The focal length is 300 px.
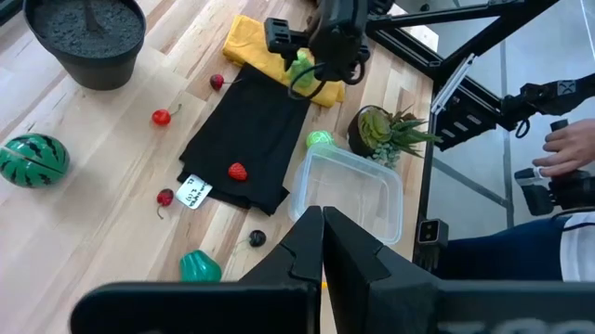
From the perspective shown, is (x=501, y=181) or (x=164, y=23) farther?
(x=501, y=181)

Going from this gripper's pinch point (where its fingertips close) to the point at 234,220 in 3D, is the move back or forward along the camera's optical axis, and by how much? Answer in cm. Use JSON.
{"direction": "forward", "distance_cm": 33.8}

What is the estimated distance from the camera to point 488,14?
0.619 m

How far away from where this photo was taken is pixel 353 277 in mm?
67

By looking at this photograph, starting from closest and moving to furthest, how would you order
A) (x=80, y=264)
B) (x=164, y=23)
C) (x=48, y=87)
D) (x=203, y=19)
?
(x=80, y=264) → (x=48, y=87) → (x=164, y=23) → (x=203, y=19)

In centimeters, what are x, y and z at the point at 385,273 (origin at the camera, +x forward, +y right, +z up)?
(6.1, 1.7, -2.1)

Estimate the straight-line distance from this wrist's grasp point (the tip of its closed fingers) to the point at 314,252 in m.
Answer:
0.040

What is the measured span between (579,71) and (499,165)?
6.624 ft

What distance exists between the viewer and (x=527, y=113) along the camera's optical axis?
812mm

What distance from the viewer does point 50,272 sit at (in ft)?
1.110

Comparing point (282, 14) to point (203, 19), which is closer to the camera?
point (203, 19)

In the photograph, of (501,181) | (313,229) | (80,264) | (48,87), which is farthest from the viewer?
(501,181)

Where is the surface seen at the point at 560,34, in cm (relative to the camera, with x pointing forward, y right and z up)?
(333.2, 291.2, 151.0)

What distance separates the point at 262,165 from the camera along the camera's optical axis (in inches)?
18.97

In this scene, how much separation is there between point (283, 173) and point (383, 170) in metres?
0.162

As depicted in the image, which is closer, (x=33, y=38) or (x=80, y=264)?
(x=80, y=264)

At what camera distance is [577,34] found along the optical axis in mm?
3542

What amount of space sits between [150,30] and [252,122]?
0.226 m

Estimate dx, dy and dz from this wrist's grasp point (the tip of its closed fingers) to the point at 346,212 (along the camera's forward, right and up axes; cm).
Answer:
(42.4, 7.3, -5.8)

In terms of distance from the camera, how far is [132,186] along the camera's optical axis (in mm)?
404

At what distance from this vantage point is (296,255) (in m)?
0.068

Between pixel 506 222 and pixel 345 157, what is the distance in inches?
83.56

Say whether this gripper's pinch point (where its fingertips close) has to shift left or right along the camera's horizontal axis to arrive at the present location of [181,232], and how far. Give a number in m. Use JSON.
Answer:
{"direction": "left", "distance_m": 0.171}

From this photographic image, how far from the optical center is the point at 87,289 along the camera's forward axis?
34.7 centimetres

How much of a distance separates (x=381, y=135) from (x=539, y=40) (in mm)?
3658

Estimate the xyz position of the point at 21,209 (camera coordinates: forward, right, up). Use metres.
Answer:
(0.346, -0.322, -0.046)

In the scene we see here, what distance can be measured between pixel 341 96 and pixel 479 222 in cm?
177.4
